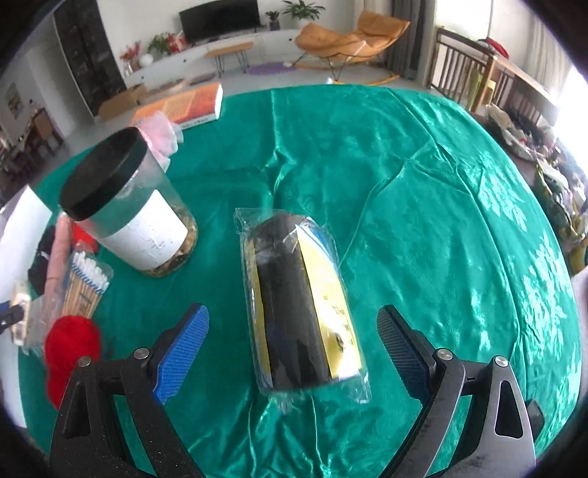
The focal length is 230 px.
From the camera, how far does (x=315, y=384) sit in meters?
0.100

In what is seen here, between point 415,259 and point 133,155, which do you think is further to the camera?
point 415,259

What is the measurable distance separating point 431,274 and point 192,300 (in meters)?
0.216

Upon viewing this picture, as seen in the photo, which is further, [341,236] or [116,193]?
[341,236]

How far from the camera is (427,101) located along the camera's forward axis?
13.55 inches

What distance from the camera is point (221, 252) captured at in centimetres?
20.3

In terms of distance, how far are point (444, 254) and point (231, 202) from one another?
0.734ft

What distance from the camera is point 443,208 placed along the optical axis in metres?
0.211

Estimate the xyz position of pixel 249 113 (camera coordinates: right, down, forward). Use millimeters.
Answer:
(-70, -216, 328)

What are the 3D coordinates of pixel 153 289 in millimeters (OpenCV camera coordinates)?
(-135, 44, 189)

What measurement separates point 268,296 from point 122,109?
2984mm

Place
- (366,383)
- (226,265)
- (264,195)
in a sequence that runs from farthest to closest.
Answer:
(264,195) > (226,265) > (366,383)

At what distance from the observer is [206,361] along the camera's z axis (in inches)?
6.09

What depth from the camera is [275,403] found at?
13.6 cm

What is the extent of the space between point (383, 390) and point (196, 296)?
0.567ft

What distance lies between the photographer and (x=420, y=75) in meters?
1.461

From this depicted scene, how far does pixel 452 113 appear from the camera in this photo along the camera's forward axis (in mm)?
325

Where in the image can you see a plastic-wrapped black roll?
(301, 313)
